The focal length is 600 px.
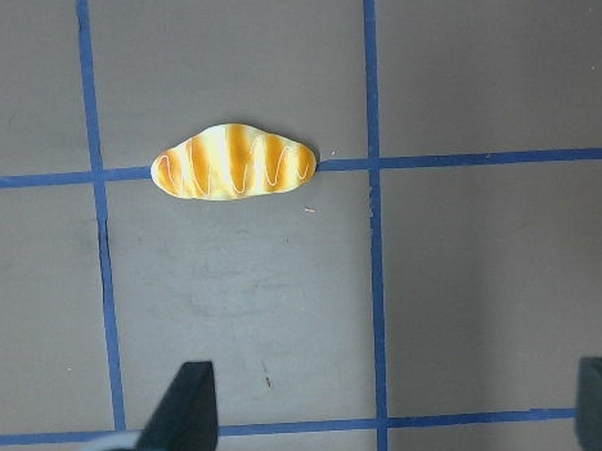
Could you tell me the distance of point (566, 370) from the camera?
533mm

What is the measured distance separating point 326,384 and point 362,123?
238mm

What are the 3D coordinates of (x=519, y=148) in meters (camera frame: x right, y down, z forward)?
(0.189, -0.067, 0.509)

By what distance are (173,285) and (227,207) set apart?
86 mm

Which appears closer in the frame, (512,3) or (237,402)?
(512,3)

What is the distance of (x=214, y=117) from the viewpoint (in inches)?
20.58

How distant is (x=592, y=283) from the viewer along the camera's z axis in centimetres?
52.1

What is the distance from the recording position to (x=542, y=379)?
21.10 inches

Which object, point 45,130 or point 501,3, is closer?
point 501,3

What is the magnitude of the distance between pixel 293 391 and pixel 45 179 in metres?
0.287

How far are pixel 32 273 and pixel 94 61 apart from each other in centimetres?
19.3

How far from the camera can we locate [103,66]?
0.523m

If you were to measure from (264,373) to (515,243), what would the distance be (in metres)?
0.254

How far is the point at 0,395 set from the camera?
0.570 metres

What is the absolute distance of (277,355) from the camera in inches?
21.60

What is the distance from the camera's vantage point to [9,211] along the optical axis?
545 mm

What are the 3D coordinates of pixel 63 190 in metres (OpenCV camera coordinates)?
(-0.204, -0.030, 0.540)

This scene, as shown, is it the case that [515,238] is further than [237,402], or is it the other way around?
[237,402]

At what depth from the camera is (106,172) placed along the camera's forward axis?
0.535 meters

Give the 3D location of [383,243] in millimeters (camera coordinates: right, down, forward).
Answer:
(73, 16, 528)

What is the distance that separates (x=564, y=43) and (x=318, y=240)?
27.0 cm
